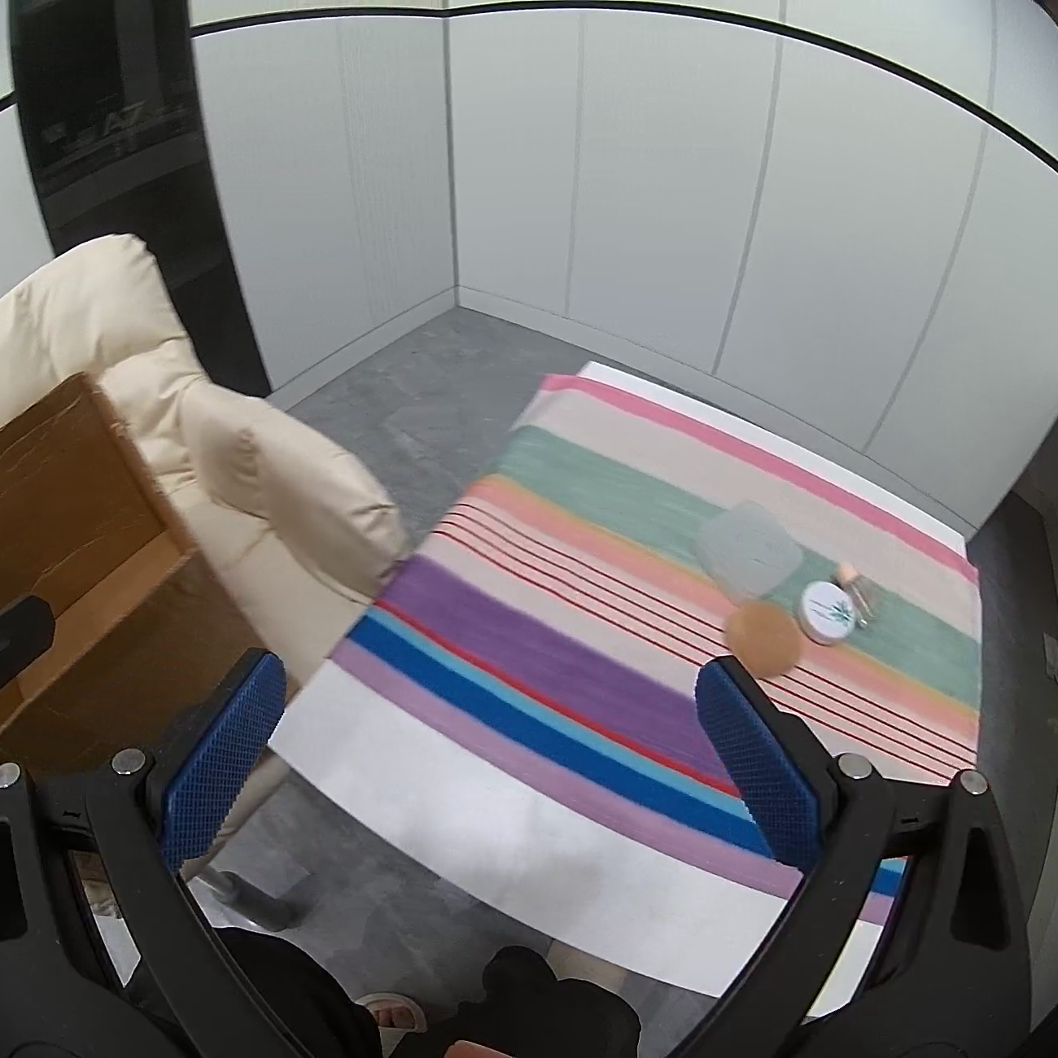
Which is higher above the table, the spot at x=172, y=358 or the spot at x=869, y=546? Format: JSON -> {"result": "spot at x=172, y=358"}
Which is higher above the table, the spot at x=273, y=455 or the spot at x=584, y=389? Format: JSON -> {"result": "spot at x=273, y=455"}
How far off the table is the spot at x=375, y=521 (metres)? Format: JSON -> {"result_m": 0.037}
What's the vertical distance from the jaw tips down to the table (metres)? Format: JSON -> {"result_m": 0.216}
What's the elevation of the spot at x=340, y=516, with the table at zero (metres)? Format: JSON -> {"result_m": 0.041}
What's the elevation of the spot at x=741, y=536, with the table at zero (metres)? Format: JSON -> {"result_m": 0.024}
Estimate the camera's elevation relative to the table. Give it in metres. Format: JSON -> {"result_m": 0.339}
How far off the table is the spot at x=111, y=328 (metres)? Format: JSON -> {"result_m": 0.151}
